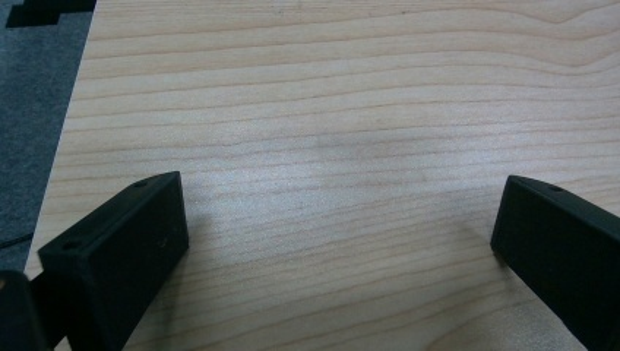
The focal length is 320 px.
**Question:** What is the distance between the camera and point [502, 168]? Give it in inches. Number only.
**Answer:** 4.3

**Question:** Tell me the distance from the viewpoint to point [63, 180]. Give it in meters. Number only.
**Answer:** 0.109

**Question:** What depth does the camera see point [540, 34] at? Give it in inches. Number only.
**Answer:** 5.3

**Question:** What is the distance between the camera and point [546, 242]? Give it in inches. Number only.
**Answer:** 2.6

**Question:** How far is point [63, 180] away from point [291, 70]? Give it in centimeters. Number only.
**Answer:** 9.2

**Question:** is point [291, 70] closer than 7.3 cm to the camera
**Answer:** no

